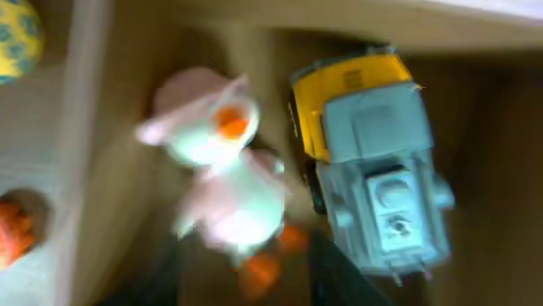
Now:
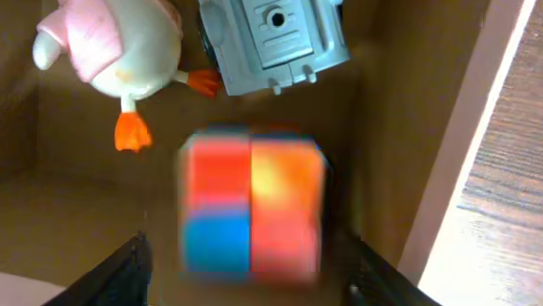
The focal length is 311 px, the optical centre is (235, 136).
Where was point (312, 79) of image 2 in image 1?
[421, 265]
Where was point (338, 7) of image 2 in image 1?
[441, 208]
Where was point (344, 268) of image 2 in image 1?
on the gripper
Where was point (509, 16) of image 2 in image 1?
out of view
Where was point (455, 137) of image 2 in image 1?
out of view
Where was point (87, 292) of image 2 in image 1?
on the gripper
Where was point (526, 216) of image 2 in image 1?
out of view
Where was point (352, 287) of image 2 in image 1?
on the gripper
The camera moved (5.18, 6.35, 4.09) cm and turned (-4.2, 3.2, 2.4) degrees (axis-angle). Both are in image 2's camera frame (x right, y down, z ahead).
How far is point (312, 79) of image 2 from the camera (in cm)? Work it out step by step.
In image 1: (421, 265)
Lens distortion: small
Without the rotation = (421, 265) rotated by (4.2, -3.2, -2.4) degrees = (398, 229)
Parallax in y = 229 − 79 = 150 px
Pixels from centre = 229 − 136 = 93 px
Depth = (focal length × move down − pixels from centre × move ahead) ÷ parallax = (311 × 6.35 − 93 × 4.09) ÷ 150 = (1974.85 − 380.37) ÷ 150 = 1594.48 ÷ 150 = 10.6 cm
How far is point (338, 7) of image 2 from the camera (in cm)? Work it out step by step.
In image 1: (441, 208)
Lens distortion: small
Without the rotation = (441, 208) rotated by (4.2, -3.2, -2.4) degrees = (417, 174)
Parallax in y = 174 − 7 = 167 px
Pixels from centre = 174 − 136 = 38 px
Depth = (focal length × move down − pixels from centre × move ahead) ÷ parallax = (311 × 6.35 − 38 × 4.09) ÷ 167 = (1974.85 − 155.42) ÷ 167 = 1819.43 ÷ 167 = 10.9 cm
